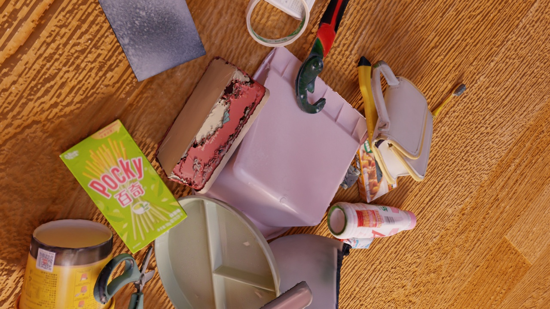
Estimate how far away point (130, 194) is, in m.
0.50
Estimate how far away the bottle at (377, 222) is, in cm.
76.8
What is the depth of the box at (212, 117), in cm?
52.2
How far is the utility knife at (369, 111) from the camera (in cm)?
64.3
